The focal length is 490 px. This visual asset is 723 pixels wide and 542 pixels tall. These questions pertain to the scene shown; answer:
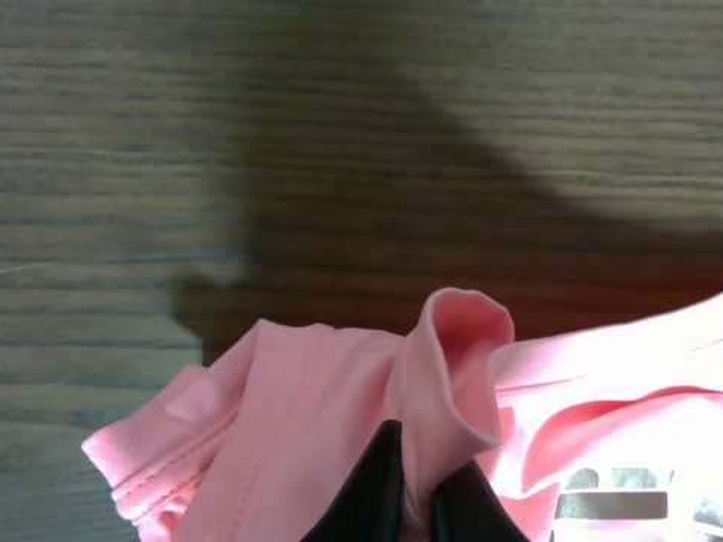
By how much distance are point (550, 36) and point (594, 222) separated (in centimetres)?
7.3

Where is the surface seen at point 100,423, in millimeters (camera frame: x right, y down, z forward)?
(-91, 53, 179)

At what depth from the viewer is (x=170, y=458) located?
15.4 cm

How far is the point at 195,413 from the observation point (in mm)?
157

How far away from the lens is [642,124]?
0.185 meters

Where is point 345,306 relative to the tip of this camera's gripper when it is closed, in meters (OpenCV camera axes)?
(-0.014, -0.021, 0.087)

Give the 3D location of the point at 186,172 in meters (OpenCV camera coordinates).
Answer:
(-0.060, -0.034, 0.176)

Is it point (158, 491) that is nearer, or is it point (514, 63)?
point (158, 491)

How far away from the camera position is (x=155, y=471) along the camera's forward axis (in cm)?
15.3

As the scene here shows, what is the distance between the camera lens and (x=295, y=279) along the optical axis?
0.180 metres

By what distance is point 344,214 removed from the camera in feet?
0.590

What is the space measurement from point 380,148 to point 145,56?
8.5 centimetres

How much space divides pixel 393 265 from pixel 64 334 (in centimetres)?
11.6

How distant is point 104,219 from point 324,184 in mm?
75

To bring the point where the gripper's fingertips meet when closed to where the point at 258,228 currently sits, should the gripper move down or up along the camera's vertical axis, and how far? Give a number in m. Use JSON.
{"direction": "up", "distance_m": 0.049}

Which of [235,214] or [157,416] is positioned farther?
[235,214]

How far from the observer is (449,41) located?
0.178m

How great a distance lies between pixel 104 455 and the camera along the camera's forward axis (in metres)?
0.153

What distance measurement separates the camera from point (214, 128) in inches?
6.91

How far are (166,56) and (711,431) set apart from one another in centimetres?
23.8

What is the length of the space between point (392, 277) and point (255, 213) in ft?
0.178

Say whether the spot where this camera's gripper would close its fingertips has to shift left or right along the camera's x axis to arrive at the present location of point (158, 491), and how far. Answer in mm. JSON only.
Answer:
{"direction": "left", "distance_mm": 70}

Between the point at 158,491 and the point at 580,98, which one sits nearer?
the point at 158,491

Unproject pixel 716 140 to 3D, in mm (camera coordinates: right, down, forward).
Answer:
(147, -54, 187)

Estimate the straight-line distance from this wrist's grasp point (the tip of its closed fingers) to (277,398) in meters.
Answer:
0.063
